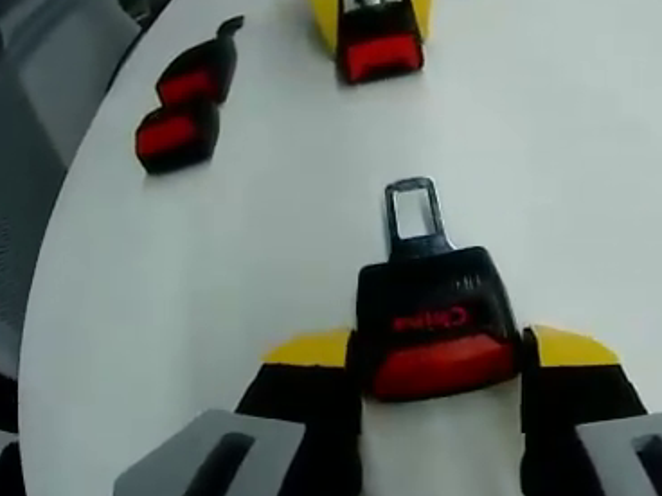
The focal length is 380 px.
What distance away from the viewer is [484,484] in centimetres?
10.4

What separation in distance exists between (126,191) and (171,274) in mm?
94

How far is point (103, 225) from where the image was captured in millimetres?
230

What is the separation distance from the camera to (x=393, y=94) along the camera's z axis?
0.707ft

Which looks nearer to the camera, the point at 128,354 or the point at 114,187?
the point at 128,354

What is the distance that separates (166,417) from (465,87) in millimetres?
239

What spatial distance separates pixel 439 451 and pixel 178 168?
21.5 centimetres

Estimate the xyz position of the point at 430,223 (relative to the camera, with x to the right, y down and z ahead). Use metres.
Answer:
(0.042, -0.010, 0.159)

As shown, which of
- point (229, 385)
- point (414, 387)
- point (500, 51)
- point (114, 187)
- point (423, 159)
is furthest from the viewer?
point (114, 187)

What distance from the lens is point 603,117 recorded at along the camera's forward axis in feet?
0.528

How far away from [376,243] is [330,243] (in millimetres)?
21

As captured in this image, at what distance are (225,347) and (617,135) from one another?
0.220 metres

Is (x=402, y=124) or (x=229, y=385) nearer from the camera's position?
(x=229, y=385)

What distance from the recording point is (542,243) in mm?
141

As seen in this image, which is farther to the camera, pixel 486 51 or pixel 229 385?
pixel 486 51

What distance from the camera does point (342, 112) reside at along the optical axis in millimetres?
218

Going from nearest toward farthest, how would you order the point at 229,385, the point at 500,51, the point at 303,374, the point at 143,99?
the point at 303,374
the point at 229,385
the point at 500,51
the point at 143,99

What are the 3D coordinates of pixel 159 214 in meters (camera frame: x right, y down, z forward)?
(-0.106, -0.015, 0.217)

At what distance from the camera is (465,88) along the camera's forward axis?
0.662ft

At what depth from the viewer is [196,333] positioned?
167mm

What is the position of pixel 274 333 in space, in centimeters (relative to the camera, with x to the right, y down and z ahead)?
(-2.5, 3.6, 15.7)

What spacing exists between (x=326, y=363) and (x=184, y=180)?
6.80 inches

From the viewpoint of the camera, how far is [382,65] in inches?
8.40
